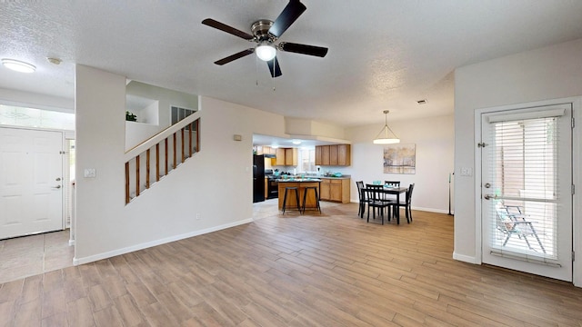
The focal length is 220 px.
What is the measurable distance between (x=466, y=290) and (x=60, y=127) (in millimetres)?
7430

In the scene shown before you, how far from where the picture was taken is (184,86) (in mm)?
3967

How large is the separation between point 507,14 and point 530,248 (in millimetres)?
2654

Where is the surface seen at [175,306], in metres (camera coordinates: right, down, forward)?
(-1.12, 1.38, 2.17)

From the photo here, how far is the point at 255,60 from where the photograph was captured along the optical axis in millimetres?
2947

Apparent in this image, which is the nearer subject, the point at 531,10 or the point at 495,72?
the point at 531,10

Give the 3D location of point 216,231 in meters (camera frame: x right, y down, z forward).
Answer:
(-1.51, 1.38, 4.59)

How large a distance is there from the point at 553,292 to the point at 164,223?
524 centimetres

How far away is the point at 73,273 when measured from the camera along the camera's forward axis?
284cm

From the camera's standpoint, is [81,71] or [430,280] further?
[81,71]

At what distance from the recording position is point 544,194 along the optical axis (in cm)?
270

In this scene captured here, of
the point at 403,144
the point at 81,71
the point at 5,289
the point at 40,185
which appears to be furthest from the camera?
the point at 403,144

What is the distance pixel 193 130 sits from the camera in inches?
178

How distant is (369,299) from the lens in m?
2.25

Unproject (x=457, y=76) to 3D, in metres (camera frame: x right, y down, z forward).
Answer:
(2.38, -1.24, 3.21)

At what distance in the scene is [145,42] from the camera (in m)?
2.53

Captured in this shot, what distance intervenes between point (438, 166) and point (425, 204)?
3.85 feet

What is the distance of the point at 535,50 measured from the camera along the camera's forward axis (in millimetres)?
2701

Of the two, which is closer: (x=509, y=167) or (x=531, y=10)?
(x=531, y=10)

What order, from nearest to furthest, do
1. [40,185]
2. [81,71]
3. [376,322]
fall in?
[376,322], [81,71], [40,185]

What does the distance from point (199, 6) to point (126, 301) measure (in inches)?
114

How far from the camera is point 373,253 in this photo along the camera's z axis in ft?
11.1

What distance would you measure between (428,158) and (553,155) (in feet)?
13.2
